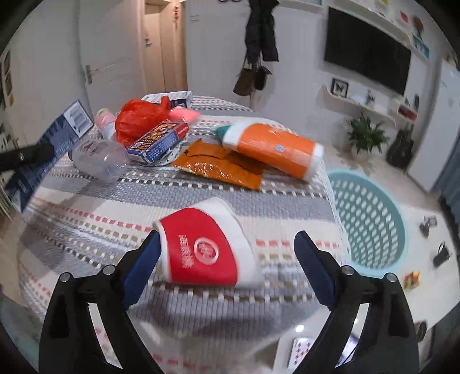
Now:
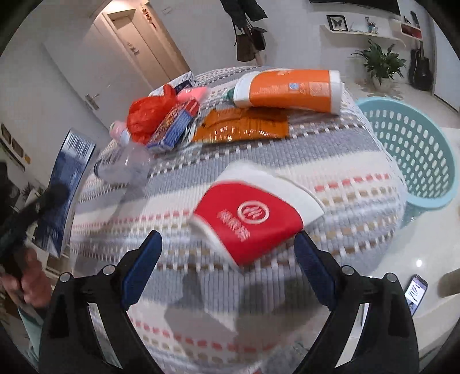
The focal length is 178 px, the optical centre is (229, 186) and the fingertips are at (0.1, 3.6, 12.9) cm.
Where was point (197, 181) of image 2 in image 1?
[166, 203]
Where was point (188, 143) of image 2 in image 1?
[167, 163]
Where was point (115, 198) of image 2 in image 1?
[76, 185]
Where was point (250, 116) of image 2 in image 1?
[231, 160]
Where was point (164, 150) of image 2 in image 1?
[143, 162]
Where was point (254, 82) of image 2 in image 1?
[247, 132]
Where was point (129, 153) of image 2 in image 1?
[110, 151]
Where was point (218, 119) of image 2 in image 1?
[201, 152]
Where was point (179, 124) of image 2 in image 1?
[165, 142]
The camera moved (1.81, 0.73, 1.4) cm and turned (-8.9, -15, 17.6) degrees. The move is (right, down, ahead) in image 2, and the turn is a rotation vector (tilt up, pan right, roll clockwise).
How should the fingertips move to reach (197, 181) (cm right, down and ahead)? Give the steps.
Same point in image 1: (166, 203)
Lens distortion: too large to triangulate
Estimated depth: about 18.6 cm
Right of the camera = (x - centre x) * depth / focal length = (197 - 229) * 18.6 / 178 = -3.3 cm
Down from the camera = (y - centre y) * depth / focal length = (181 - 186) * 18.6 / 178 = -0.5 cm
Offset = (right, down, depth) - fingertips = (-3.3, -0.5, 18.6) - (0.1, 3.6, 12.9) = (-3.4, -4.1, 5.7) cm
Between the fingers? no
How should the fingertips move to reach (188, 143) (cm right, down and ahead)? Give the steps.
Same point in image 1: (167, 163)
Lens distortion: too large to triangulate
Estimated depth: about 22.5 cm
Right of the camera: about -5.4 cm
Down from the camera: about -5.8 cm
Offset = (right, down, depth) - fingertips = (-5.4, -5.8, 22.5) - (0.1, 3.6, 12.9) = (-5.5, -9.4, 9.6) cm
Between the fingers? no
